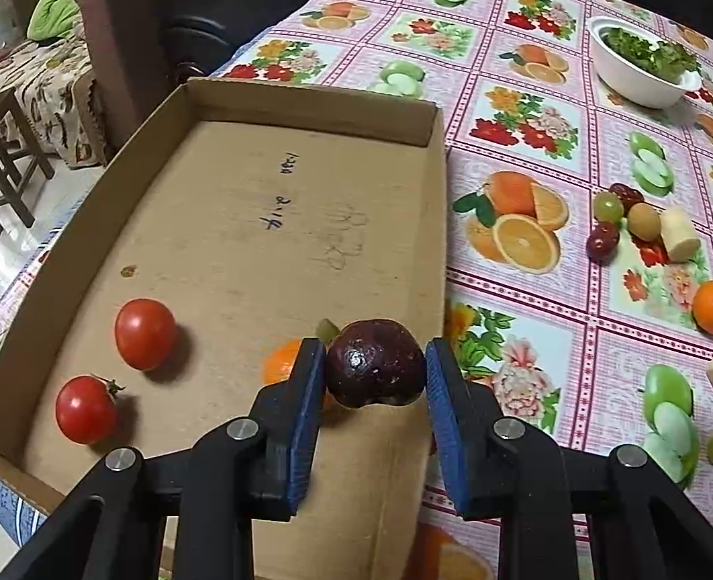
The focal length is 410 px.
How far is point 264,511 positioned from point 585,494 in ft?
0.204

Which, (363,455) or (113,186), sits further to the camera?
(113,186)

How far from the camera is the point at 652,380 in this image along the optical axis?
7.64 inches

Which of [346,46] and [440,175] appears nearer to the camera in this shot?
[440,175]

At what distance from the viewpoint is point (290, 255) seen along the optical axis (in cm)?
23.4

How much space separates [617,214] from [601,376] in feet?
0.395

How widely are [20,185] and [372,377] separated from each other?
1858 mm

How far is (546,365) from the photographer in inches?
8.06

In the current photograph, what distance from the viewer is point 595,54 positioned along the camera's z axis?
338mm

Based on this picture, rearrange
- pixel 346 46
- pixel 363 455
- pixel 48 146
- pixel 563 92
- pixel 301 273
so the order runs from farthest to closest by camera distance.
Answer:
pixel 48 146 → pixel 346 46 → pixel 563 92 → pixel 301 273 → pixel 363 455

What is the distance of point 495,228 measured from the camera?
0.256 meters

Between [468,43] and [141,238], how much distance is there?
0.390 meters

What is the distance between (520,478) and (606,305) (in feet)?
0.660

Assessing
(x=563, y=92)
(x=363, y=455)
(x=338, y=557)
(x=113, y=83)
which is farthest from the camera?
(x=113, y=83)

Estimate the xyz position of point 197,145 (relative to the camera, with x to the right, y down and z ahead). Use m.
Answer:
(-0.125, -0.108, 0.290)

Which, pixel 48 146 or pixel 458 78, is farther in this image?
pixel 48 146

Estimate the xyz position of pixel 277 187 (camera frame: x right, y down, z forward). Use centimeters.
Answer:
(-5.3, -6.7, 26.5)

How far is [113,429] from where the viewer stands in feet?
0.542

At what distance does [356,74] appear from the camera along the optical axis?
0.352 m

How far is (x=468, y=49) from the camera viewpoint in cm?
38.5

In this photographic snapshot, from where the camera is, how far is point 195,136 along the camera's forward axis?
296 millimetres

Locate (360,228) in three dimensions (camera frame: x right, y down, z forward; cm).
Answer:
(0.2, -3.7, 24.8)

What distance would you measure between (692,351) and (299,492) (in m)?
0.257
